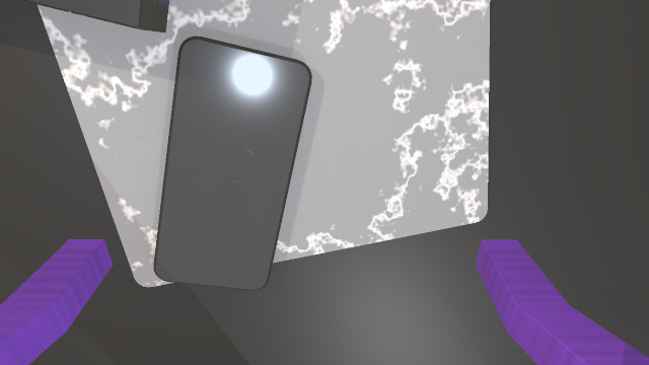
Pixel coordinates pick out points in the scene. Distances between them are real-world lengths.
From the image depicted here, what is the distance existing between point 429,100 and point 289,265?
0.148 meters

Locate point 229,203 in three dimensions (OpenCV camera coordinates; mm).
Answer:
(-60, 13, 250)

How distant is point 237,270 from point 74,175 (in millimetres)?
116

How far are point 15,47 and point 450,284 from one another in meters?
0.322

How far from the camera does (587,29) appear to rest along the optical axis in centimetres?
26.0

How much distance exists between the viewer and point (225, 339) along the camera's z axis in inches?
11.63

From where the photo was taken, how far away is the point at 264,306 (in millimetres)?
291

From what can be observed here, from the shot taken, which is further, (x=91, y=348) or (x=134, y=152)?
(x=91, y=348)

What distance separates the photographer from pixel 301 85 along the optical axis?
233 millimetres

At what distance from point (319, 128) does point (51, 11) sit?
158 millimetres

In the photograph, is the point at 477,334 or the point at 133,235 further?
the point at 477,334

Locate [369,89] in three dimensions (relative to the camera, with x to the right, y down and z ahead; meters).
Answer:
(0.028, -0.058, 0.248)

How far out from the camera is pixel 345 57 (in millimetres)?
240

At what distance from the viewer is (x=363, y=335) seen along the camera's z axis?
314 mm

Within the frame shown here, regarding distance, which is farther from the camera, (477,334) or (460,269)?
(477,334)

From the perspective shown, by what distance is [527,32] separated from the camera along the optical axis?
25.5 centimetres

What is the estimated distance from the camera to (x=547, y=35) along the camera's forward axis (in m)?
0.257
